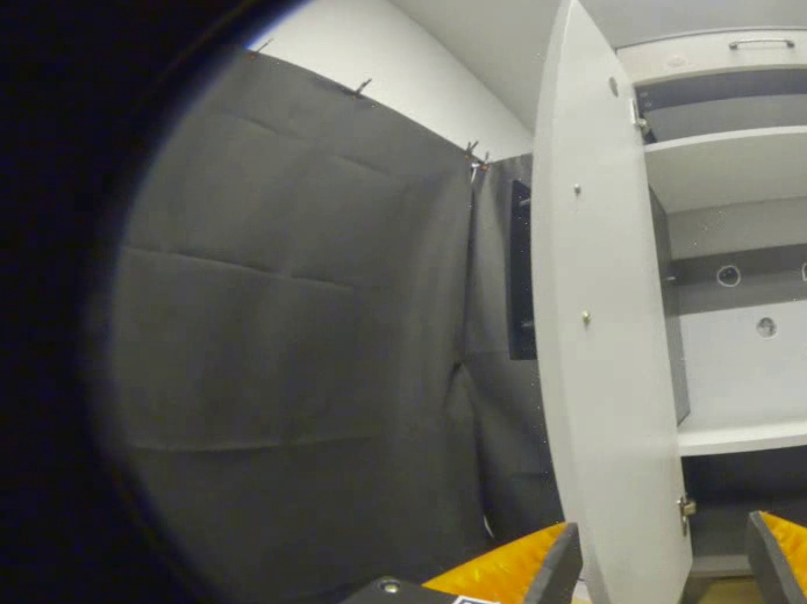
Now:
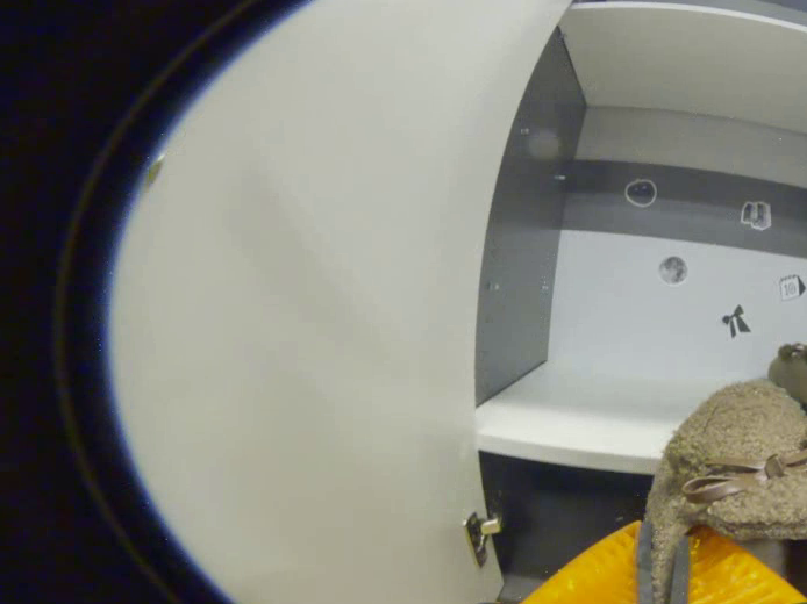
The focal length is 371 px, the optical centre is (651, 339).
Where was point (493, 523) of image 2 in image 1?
[691, 505]
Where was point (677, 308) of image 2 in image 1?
[776, 354]
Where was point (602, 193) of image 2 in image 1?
[701, 282]
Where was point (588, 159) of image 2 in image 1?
[683, 258]
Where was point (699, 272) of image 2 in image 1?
[785, 324]
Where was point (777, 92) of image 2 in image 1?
[796, 174]
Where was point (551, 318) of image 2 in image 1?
[688, 378]
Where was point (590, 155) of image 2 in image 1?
[682, 254]
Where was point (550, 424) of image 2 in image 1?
[718, 435]
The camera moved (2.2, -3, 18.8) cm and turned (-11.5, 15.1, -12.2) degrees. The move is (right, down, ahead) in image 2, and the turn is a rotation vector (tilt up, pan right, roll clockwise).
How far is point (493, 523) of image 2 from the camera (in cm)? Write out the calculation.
In image 1: (691, 505)
Lens distortion: too large to triangulate
Estimated depth ≈ 24.6 cm
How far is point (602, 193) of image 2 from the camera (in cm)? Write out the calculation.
In image 1: (701, 282)
Lens distortion: too large to triangulate
Estimated depth ≈ 47.6 cm
